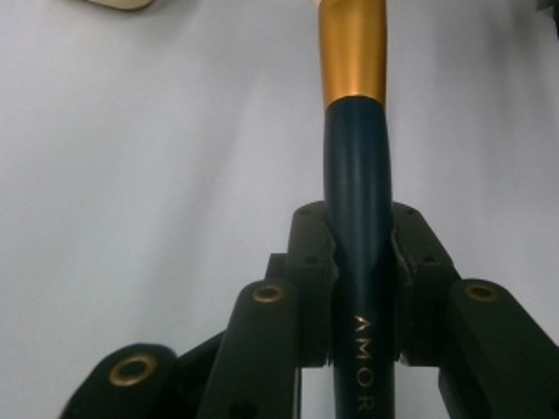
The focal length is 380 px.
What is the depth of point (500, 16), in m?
0.31
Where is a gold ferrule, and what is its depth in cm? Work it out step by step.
Pixel: (351, 21)
Opposite edges: (322, 53), (385, 53)
Apparent size = 385 - 322 = 63 px
Real size: about 1.6 cm
Distance = focal length * real size / apparent size = 380 * 1.6 / 63 = 9.7 cm
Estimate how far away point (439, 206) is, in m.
0.21
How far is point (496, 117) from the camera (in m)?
0.25
